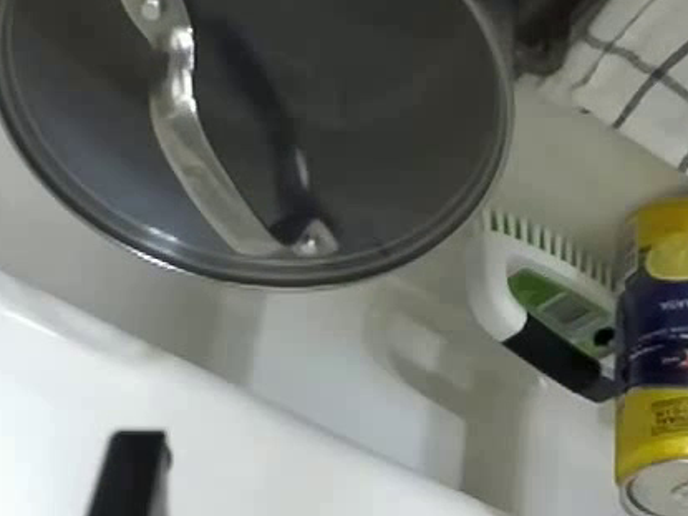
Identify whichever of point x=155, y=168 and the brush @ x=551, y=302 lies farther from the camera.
the brush @ x=551, y=302
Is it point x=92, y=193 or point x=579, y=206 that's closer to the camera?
point x=92, y=193
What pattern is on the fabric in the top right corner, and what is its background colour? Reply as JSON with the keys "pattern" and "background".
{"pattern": "checked", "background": "white"}
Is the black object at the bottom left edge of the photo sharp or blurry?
Blurry and out of focus
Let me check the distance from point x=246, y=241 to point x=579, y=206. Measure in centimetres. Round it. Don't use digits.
twenty-three centimetres
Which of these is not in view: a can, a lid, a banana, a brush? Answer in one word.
Banana
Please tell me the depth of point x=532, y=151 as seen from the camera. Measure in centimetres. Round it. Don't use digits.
fifty-four centimetres
